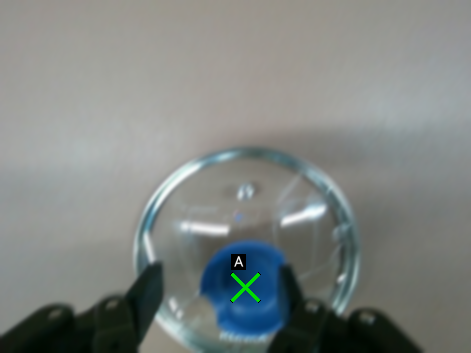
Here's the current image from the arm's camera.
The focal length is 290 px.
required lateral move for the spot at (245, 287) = Right
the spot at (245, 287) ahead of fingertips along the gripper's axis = 0.8cm
